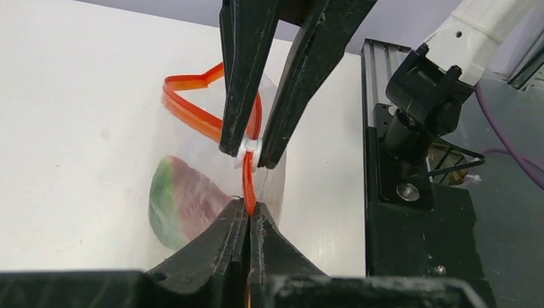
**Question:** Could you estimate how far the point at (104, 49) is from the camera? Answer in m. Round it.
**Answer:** Its depth is about 0.61 m.

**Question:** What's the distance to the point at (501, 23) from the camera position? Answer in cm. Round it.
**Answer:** Roughly 39 cm.

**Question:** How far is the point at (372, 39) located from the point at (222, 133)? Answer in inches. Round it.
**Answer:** Somewhere around 26 in.

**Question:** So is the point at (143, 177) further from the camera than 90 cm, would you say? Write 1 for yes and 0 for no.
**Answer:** 0

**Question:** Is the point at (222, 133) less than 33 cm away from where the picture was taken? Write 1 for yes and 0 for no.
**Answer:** 1

